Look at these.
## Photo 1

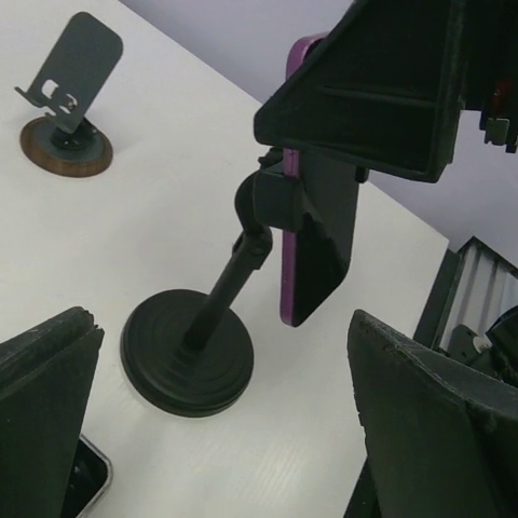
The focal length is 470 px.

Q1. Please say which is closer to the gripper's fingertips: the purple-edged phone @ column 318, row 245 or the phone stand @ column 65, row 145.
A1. The purple-edged phone

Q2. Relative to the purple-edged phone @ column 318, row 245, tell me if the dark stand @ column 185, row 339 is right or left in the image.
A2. Left

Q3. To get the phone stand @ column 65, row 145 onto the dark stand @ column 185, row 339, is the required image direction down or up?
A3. Down

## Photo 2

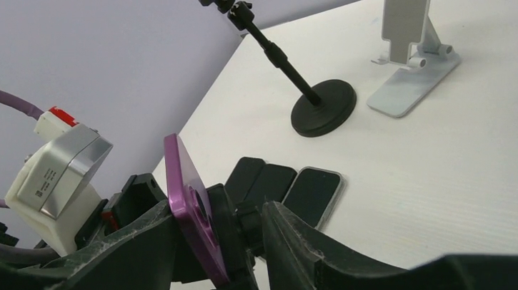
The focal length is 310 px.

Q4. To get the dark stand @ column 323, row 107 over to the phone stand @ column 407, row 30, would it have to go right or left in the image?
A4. Right

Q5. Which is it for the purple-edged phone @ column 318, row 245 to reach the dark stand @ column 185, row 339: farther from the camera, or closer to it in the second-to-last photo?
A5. Farther

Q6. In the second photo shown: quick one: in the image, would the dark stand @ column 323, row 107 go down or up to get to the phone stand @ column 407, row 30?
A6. Up

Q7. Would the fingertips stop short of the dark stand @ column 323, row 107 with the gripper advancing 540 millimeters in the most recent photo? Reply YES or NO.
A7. NO

